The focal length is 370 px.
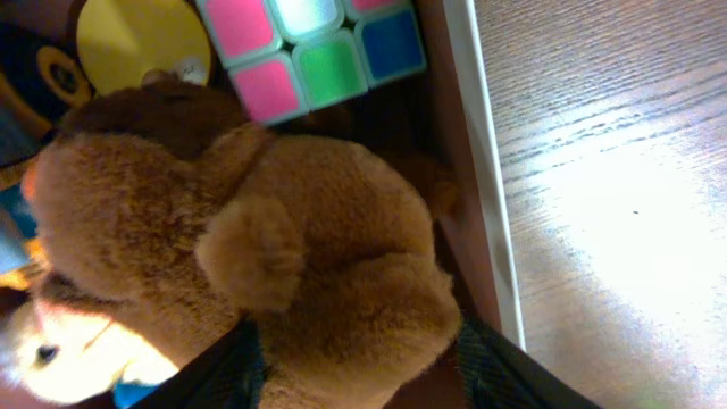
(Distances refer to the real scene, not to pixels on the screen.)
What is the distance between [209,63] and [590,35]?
168 millimetres

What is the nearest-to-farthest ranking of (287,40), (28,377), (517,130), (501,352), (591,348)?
(501,352) → (287,40) → (28,377) → (517,130) → (591,348)

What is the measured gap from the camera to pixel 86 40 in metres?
0.142

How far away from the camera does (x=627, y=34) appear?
0.552 feet

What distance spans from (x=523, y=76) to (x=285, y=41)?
11.8cm

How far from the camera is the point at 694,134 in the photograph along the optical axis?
19.1cm

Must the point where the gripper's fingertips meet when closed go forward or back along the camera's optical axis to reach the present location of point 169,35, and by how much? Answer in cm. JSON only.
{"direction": "forward", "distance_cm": 4.8}

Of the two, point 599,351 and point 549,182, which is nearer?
point 549,182

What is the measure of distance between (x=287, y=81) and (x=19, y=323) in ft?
0.432

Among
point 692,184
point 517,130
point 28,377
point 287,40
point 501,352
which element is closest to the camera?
point 501,352

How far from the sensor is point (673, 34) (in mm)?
170

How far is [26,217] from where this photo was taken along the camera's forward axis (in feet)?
0.368

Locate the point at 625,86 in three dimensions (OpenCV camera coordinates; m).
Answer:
(0.127, -0.058, 0.178)

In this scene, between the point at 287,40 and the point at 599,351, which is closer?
the point at 287,40

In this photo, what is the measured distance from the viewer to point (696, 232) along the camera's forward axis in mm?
215

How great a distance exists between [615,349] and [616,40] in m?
0.196

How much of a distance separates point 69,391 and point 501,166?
0.695 feet

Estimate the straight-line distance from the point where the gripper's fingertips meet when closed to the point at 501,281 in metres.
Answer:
0.045

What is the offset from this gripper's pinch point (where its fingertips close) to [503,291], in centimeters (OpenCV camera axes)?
(4.3, -0.8, 1.5)

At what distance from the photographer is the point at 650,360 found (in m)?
0.253

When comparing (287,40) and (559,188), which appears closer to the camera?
(287,40)

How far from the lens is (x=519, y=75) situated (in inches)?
6.72

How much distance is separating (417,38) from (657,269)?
220 mm

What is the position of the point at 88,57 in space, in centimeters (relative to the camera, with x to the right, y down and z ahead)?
(-10.9, -5.8, 14.4)

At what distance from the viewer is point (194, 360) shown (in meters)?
0.070

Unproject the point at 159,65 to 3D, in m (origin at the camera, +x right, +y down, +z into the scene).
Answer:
(-0.082, -0.056, 0.146)

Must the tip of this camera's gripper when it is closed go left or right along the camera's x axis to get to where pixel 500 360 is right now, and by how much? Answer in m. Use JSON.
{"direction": "right", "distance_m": 0.027}
